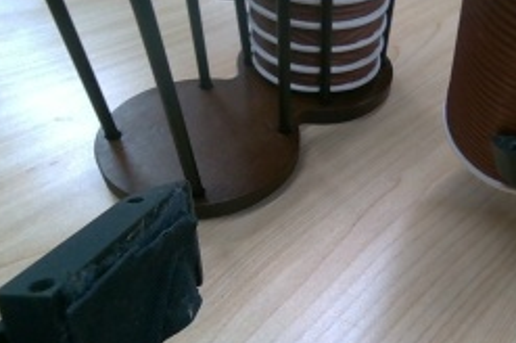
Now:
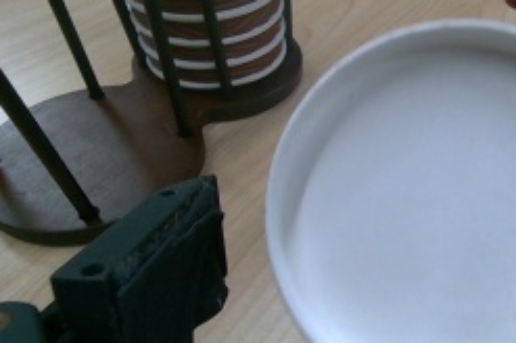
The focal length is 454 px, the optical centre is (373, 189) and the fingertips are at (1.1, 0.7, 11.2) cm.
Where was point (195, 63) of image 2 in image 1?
[303, 67]
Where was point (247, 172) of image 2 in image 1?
[337, 173]
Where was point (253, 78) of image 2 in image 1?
[349, 87]
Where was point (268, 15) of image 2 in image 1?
[373, 30]
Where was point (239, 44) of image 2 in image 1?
[344, 54]
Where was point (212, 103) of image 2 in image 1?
[309, 105]
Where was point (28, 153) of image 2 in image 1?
[145, 131]
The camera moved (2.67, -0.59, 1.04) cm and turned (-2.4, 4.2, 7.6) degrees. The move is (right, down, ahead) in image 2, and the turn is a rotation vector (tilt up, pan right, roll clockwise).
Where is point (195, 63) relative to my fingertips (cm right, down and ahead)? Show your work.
Same point in image 1: (303, 67)
Lens distortion: small
Corrected for the turn = (303, 67) rotated by (2.4, -4.2, -7.6) degrees = (250, 57)
Shift in x = 250 − 195 = 55 px
Pixels from centre = 250 − 373 = -123 px
Depth = (focal length × move right − pixels from centre × move ahead) ÷ shift = (454 × 2.67 − (-123) × 1.04) ÷ 55 = (1212.18 − (-127.92)) ÷ 55 = 1340.1 ÷ 55 = 24.4 cm
Right of the camera = (x − centre x) × depth ÷ focal length = (195 − 373) × 24.4 ÷ 454 = -9.6 cm
Down from the camera = (y − centre y) × depth ÷ focal length = (63 − 189) × 24.4 ÷ 454 = -6.8 cm
From the fingertips = (right, down, depth) − fingertips = (-9.6, -6.8, 24.4) − (1.1, 0.7, 11.2) = (-10.7, -7.5, 13.2) cm
Between the fingers? no
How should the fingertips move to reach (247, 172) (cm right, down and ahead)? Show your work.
Same point in image 1: (337, 173)
Lens distortion: small
Corrected for the turn = (337, 173) rotated by (2.4, -4.2, -7.6) degrees = (300, 161)
Shift in x = 300 − 247 = 53 px
Pixels from centre = 300 − 373 = -73 px
Depth = (focal length × move right − pixels from centre × move ahead) ÷ shift = (454 × 2.67 − (-73) × 1.04) ÷ 53 = (1212.18 − (-75.92)) ÷ 53 = 1288.1 ÷ 53 = 24.3 cm
Right of the camera = (x − centre x) × depth ÷ focal length = (247 − 373) × 24.3 ÷ 454 = -6.7 cm
Down from the camera = (y − centre y) × depth ÷ focal length = (172 − 189) × 24.3 ÷ 454 = -0.9 cm
From the fingertips = (right, down, depth) − fingertips = (-6.7, -0.9, 24.3) − (1.1, 0.7, 11.2) = (-7.8, -1.6, 13.1) cm
Between the fingers? no
